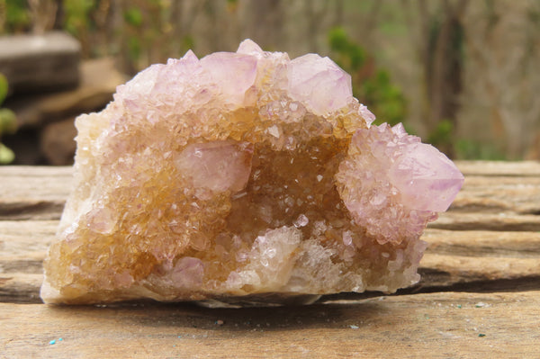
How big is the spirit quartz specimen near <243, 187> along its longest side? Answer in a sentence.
At full length, the spirit quartz specimen near <243, 187> measures close to 4.1 inches.
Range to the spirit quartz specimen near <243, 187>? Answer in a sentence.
The estimated depth of the spirit quartz specimen near <243, 187> from the camera is 8.9 inches.
